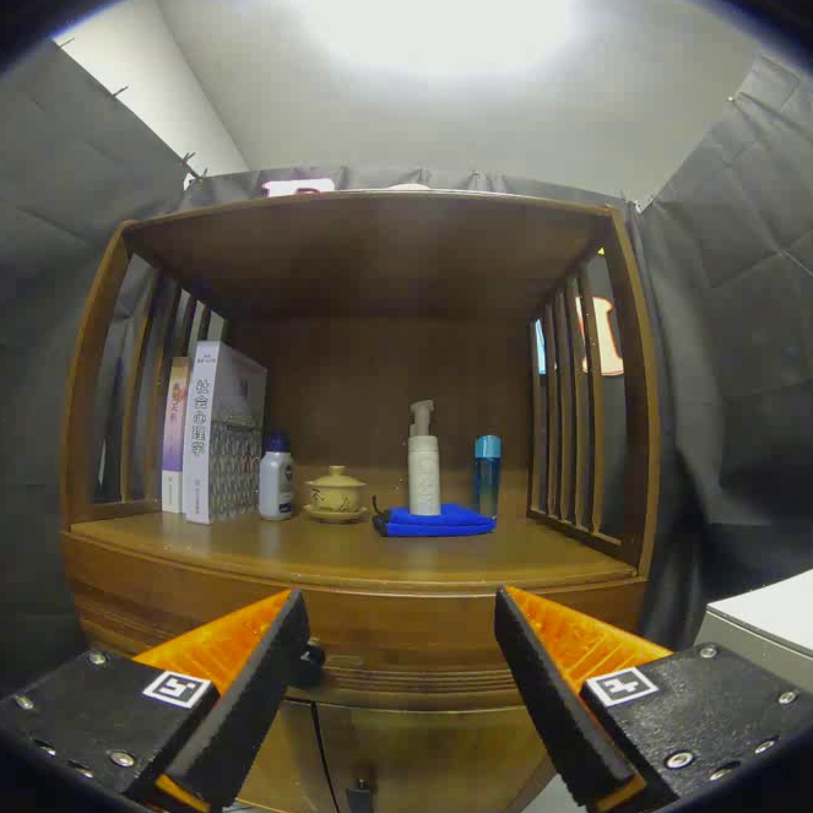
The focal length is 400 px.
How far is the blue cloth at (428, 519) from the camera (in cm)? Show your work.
Real span ≈ 13.0 cm
Edges: (384, 522), (491, 517)
Span in pixels = √((491 - 384)² + (522 - 517)²) = 107 px
Distance from the camera = focal length · real span / span in pixels = 400 · 13.0 / 107 = 48.6 cm
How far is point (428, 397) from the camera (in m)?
0.643
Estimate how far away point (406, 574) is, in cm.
30.7
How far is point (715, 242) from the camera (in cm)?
79.7
